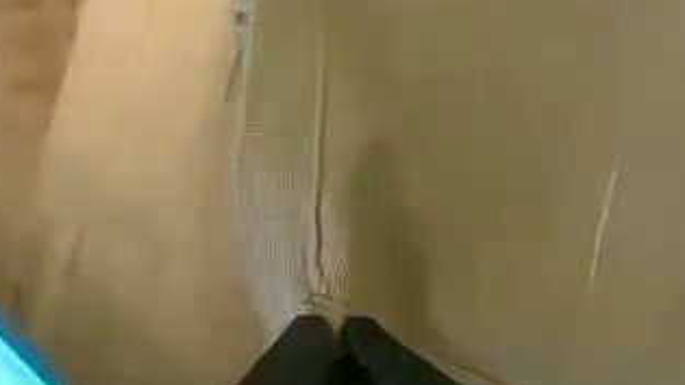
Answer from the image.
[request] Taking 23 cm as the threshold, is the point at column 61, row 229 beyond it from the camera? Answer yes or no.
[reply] no
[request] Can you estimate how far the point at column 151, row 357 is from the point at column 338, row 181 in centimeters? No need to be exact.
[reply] approximately 5 cm
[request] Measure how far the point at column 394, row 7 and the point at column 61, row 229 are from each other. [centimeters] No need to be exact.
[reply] approximately 7 cm
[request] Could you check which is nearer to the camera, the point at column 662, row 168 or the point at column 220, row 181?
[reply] the point at column 220, row 181
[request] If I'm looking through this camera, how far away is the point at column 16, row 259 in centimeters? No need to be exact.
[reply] approximately 12 cm
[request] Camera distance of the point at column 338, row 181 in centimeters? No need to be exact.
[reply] approximately 13 cm
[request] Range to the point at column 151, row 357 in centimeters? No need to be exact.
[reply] approximately 12 cm
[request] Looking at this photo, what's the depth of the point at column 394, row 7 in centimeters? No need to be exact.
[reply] approximately 13 cm
